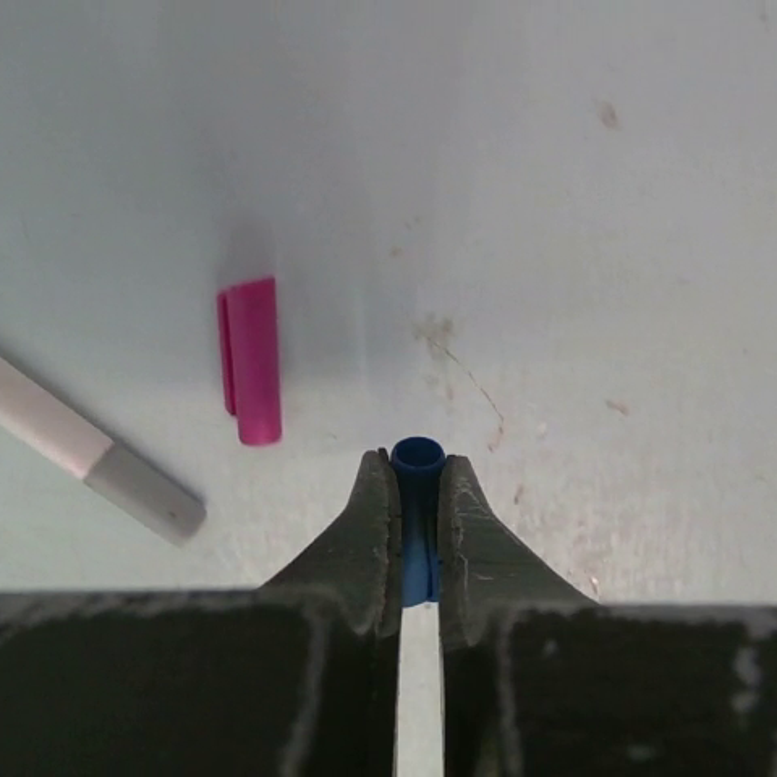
The estimated width of the magenta cap at (246,303) is 0.5 in.
The true length of the magenta cap at (246,303), not its pixel size, is 1.6 in.
